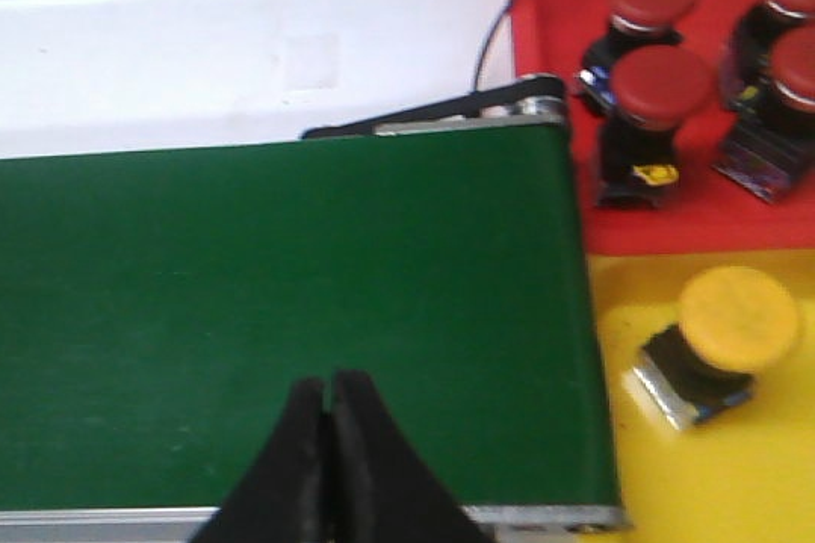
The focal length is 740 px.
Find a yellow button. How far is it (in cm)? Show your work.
Location: (740, 322)
Edges: (740, 266), (740, 371)
Size in pixels = 371 - 266 = 105 px
Physical size ~ 3.6 cm
Depth = focal length * physical size / size in pixels = 740 * 3.6 / 105 = 25.4 cm
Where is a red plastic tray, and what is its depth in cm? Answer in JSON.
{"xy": [712, 214], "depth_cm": 34.3}
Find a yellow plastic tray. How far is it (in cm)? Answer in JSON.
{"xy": [718, 493], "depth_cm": 29.0}
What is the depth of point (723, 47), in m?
0.384
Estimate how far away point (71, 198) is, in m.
0.315
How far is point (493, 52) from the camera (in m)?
0.411
